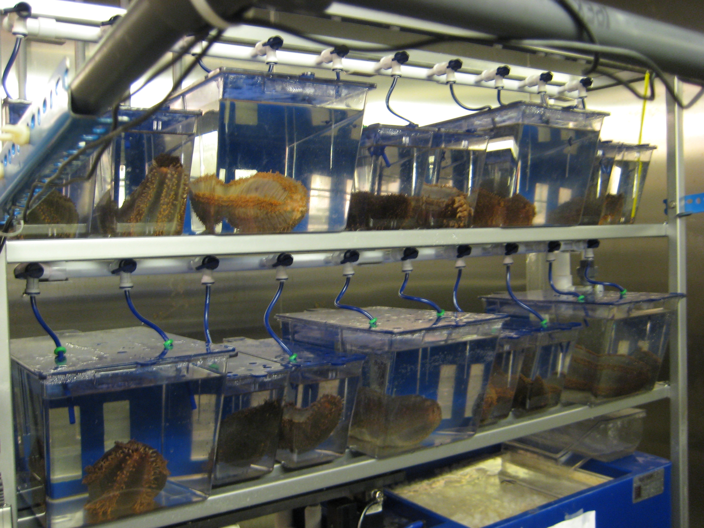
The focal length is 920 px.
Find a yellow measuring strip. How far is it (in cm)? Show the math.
Position in the image: (639, 143)
Opposite edges: (632, 220), (647, 71)
Size in the image = √((647 - 632)² + (220 - 71)²) = 150 px
Real size ≈ 29.4 cm
Depth = focal length · real size / size in the image = 920 · 29.4 / 150 = 180.3 cm
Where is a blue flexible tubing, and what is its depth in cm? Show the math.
Position in the image: (269, 325)
Opposite edges: (279, 281), (291, 360)
Size in the image = √((291 - 279)² + (360 - 281)²) = 80 px
Real size ≈ 12.4 cm
Depth = focal length · real size / size in the image = 920 · 12.4 / 80 = 142.6 cm
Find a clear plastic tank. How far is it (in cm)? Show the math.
Position in the image: (408, 372)
Opposite edges: (276, 317), (481, 397)
Size in the image = √((481 - 276)² + (397 - 317)²) = 220 px
Real size ≈ 35.0 cm
Depth = focal length · real size / size in the image = 920 · 35.0 / 220 = 146.4 cm
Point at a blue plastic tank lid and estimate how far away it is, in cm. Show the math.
Position in the image: (390, 319)
Opposite edges: (276, 317), (506, 317)
Size in the image = 506 - 276 = 230 px
Real size ≈ 38.5 cm
Depth = focal length · real size / size in the image = 920 · 38.5 / 230 = 154.0 cm
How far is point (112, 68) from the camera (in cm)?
83.3
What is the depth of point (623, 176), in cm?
177.8
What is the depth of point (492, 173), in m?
1.581
